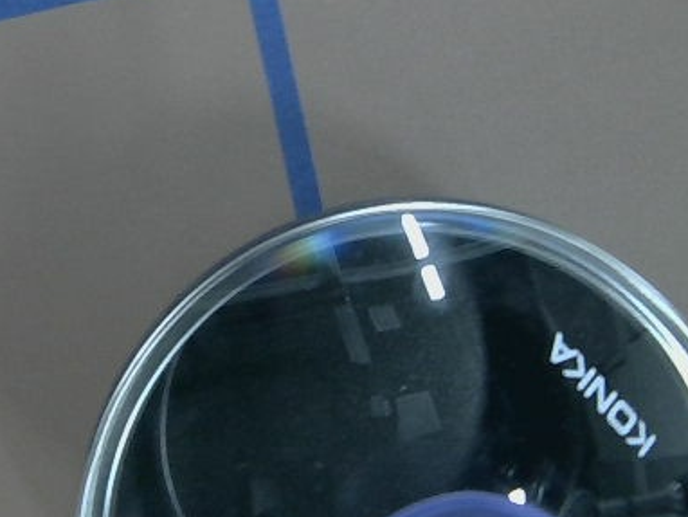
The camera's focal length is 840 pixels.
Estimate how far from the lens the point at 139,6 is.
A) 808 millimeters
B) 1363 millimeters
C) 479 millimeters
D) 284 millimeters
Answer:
D
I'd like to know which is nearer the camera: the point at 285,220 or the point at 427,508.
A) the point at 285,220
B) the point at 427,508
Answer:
B
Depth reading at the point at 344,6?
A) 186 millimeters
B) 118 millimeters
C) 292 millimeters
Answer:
C
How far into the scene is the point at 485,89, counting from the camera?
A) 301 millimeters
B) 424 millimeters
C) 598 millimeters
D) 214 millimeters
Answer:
A
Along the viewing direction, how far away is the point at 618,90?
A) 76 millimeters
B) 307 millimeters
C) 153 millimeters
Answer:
B
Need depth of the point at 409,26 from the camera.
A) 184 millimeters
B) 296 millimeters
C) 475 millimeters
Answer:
B
